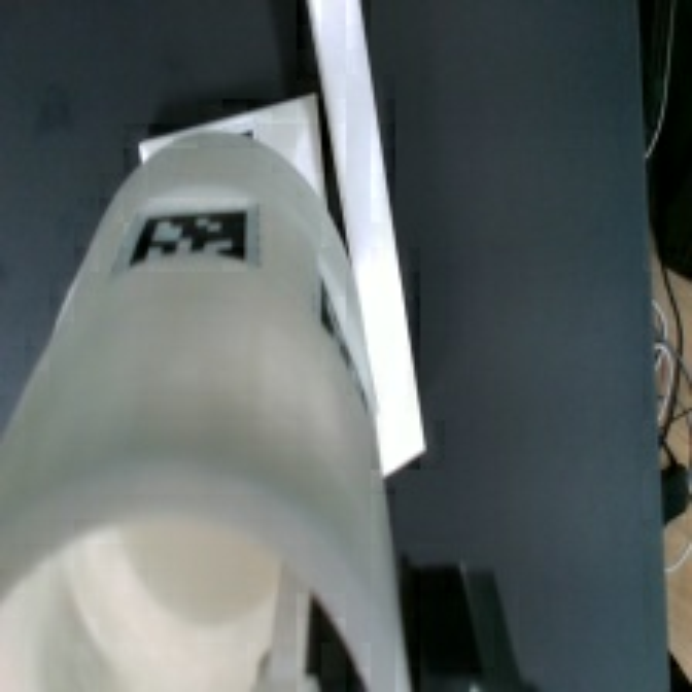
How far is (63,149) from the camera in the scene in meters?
0.236

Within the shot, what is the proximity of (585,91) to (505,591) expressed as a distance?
0.175 meters

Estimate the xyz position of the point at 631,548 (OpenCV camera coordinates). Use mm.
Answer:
(183, 76, 320)

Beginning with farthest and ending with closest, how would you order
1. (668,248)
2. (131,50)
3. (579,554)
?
(668,248) → (579,554) → (131,50)

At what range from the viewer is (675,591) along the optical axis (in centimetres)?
121.7

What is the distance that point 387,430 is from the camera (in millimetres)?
249

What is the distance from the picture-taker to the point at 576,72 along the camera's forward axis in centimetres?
26.5

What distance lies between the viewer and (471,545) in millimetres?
302

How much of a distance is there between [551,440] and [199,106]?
0.747ft

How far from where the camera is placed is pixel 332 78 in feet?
0.712

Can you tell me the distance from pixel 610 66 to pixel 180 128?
0.228 m

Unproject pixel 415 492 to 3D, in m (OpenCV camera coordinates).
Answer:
(0.038, 0.051, 0.291)

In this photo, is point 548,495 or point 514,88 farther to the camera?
point 548,495

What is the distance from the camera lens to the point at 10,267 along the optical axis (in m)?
0.241

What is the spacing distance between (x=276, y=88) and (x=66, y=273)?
0.385ft

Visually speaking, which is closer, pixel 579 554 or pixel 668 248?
pixel 579 554

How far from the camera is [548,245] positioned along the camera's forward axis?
278 mm

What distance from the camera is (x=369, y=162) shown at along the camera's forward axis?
225mm

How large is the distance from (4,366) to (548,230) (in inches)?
11.50

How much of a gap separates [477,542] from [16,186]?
0.273m

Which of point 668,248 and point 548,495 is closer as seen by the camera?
point 548,495

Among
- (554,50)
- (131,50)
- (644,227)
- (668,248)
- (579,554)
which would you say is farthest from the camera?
(668,248)

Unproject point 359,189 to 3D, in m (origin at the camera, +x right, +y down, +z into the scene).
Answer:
(0.004, -0.039, 0.227)
